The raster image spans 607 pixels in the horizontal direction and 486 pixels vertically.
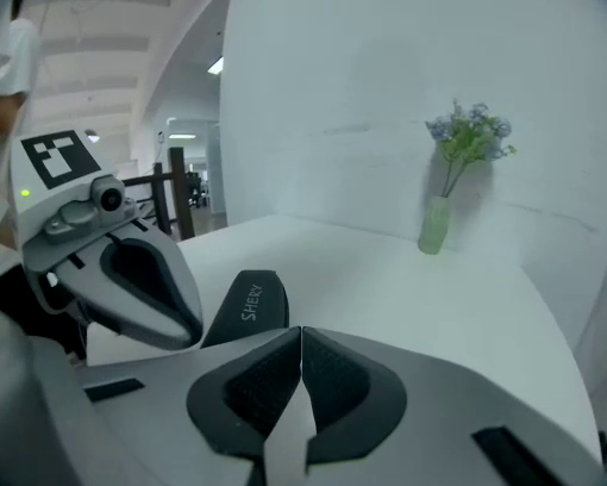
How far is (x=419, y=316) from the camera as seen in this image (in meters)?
0.196

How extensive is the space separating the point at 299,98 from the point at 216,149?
4227mm

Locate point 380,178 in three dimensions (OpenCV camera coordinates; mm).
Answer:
(198, -167, 427)

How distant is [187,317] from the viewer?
0.324 feet

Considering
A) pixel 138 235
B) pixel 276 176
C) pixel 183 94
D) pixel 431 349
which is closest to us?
pixel 138 235

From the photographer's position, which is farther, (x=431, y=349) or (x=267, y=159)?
(x=267, y=159)

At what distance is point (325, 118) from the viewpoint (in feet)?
1.527

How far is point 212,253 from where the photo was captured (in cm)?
38.4

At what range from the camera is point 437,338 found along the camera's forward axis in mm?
160

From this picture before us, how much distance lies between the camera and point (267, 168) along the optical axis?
0.675 meters

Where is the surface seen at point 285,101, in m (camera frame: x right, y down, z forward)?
(-0.065, -0.492, 0.529)

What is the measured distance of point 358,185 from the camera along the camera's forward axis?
1.546ft

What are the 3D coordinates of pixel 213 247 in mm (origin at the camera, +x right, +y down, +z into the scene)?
(-219, 10, 412)

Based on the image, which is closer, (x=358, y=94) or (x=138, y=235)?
(x=138, y=235)

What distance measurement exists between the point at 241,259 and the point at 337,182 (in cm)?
34.5

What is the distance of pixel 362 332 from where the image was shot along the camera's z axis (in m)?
0.185

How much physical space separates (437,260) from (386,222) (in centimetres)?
17.0

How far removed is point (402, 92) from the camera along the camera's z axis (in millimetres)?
320

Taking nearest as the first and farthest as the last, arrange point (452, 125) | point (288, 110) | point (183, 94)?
point (452, 125) → point (288, 110) → point (183, 94)

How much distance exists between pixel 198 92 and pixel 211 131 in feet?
3.190

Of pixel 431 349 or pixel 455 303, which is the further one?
pixel 455 303

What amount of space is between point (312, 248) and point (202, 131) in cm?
464.6

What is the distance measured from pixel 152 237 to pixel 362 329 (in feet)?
0.743
